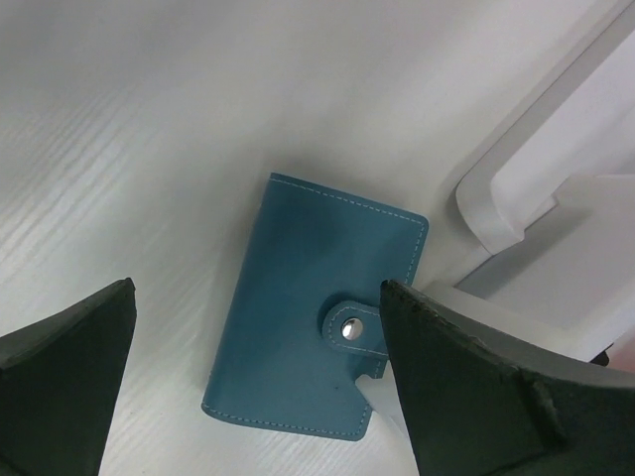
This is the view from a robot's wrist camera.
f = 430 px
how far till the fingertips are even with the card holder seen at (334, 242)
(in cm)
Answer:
2.8 cm
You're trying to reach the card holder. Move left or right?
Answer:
right
